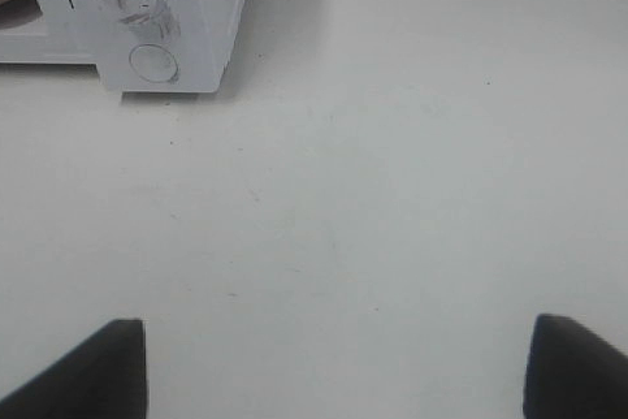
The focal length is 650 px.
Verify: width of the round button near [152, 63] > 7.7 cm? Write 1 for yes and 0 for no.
0
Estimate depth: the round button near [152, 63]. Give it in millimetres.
504
